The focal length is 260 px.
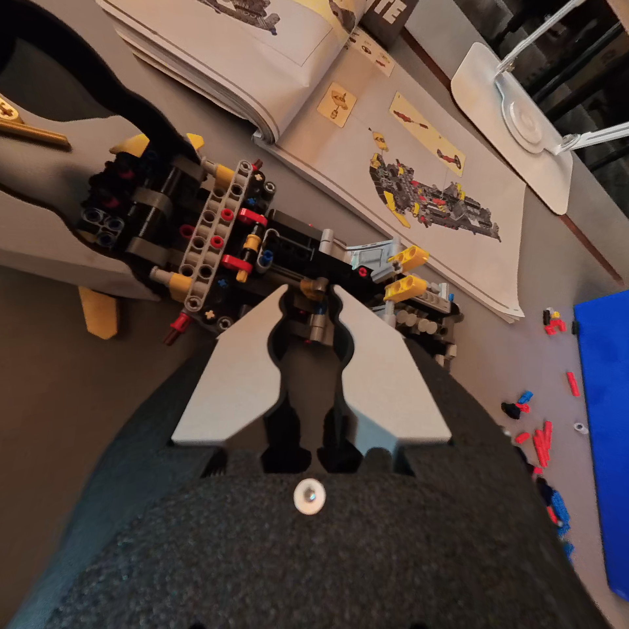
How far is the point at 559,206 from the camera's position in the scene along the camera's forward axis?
0.344m

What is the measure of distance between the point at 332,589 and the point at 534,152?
0.484m

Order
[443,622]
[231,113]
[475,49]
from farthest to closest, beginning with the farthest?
[475,49] → [231,113] → [443,622]

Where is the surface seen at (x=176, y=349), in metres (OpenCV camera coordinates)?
(-0.069, 0.017, 0.133)

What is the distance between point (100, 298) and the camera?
0.119m

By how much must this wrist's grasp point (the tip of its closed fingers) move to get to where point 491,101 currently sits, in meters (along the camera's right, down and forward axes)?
(0.224, -0.253, 0.179)

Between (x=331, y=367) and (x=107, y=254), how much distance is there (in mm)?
123

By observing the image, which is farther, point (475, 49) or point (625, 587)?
point (475, 49)

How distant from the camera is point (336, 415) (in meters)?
0.157

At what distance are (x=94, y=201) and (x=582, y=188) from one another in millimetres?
590

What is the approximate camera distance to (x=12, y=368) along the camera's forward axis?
107 millimetres

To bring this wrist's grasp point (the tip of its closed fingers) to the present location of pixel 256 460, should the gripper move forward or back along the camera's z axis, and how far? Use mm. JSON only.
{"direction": "back", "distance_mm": 94}

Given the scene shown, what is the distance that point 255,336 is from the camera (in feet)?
0.314

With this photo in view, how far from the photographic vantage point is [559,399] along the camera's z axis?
25.6cm

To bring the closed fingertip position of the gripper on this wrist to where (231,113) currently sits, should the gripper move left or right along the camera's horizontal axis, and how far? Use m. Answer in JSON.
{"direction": "left", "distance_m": 0.055}

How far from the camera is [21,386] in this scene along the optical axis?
10.7 centimetres

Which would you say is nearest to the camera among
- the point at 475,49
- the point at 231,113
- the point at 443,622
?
the point at 443,622

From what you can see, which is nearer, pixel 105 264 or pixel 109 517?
pixel 109 517

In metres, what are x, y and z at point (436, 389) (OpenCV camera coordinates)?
(0.035, 0.021, 0.076)

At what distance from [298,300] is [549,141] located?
0.463 m

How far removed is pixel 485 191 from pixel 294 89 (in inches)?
8.69

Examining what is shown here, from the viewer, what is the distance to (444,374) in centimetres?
8.0

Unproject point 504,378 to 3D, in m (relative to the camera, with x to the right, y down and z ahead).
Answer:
(0.164, 0.056, 0.229)

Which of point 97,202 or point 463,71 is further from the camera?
point 463,71

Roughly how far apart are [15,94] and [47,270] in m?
0.083

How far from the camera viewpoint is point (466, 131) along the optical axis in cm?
29.1

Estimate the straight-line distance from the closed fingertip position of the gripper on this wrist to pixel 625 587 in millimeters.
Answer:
349
